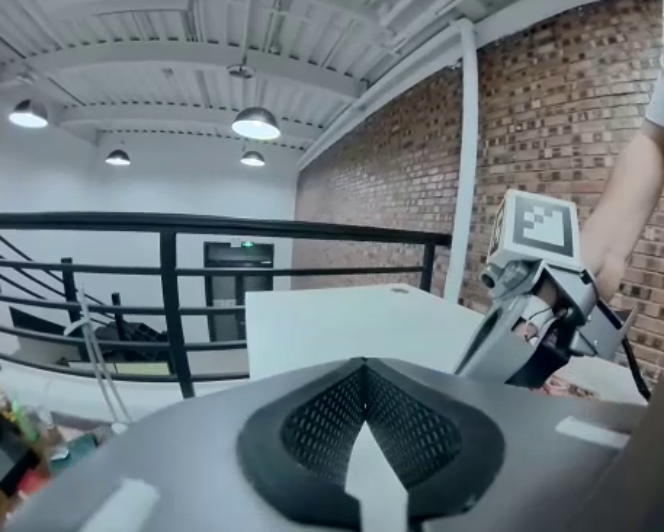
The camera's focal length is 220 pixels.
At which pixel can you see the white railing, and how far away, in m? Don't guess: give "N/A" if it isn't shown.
N/A
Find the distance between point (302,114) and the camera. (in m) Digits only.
3.56
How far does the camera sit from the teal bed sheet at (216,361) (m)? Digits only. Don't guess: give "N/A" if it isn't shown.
N/A
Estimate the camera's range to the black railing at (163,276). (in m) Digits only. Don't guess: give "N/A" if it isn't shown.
0.81
